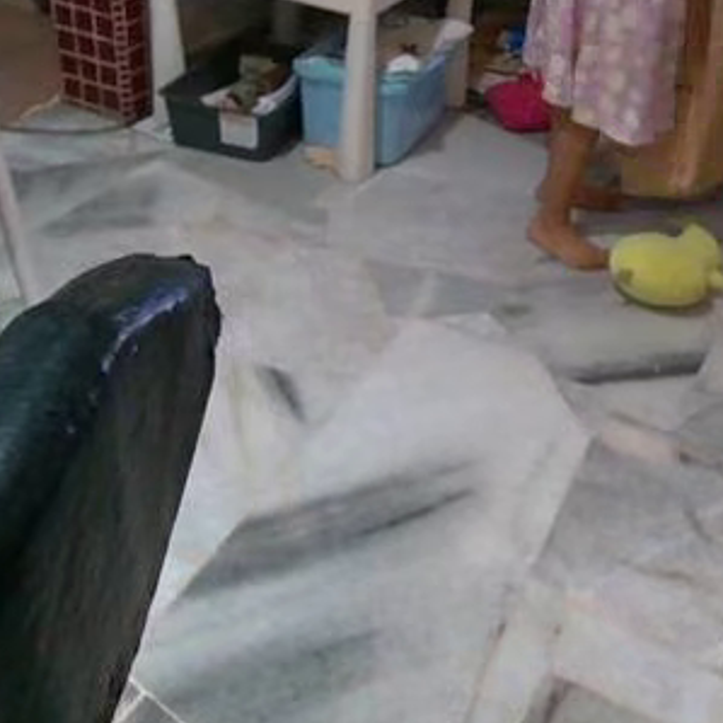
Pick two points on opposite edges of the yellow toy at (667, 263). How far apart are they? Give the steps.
Physical span ≈ 11.7 cm
Edges: (662, 235), (675, 307)
Span in pixels = √((675 - 662)² + (307 - 235)²) = 73 px
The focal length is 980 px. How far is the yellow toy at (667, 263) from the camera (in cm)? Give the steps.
Distance = focal length · physical span / span in pixels = 980 · 11.7 / 73 = 157.1 cm
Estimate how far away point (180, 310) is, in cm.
8.9
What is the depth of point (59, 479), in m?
0.06
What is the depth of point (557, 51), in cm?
150.9
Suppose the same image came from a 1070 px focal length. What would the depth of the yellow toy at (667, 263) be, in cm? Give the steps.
Distance = focal length · physical span / span in pixels = 1070 · 11.7 / 73 = 171.5 cm
